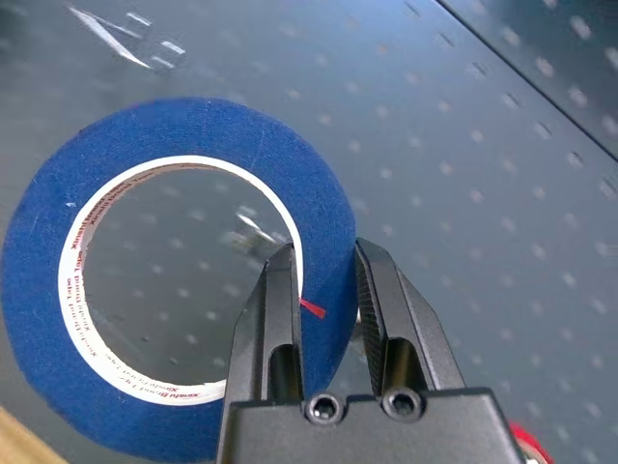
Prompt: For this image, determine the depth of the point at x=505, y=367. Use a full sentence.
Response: From the viewpoint of this photo, the point at x=505, y=367 is 0.274 metres away.

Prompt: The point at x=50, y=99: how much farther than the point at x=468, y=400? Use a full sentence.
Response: The camera's distance to the point at x=50, y=99 is greater than its distance to the point at x=468, y=400 by 0.219 metres.

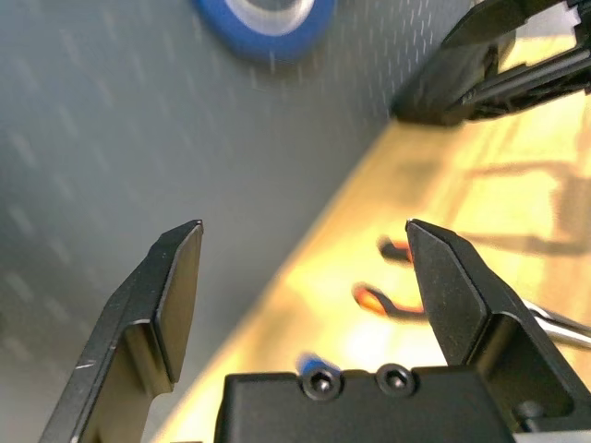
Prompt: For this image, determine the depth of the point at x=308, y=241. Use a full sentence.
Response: From the viewpoint of this photo, the point at x=308, y=241 is 0.375 metres away.

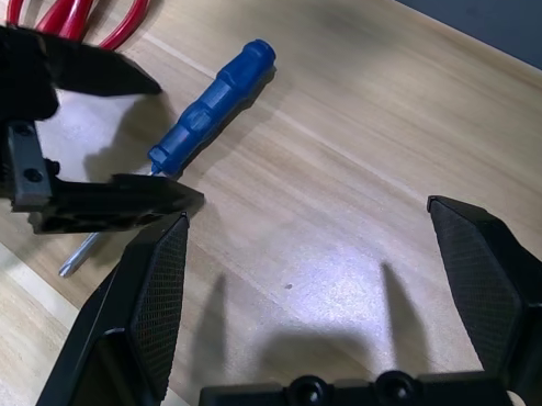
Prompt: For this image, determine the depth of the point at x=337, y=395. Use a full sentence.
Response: From the viewpoint of this photo, the point at x=337, y=395 is 0.063 metres away.

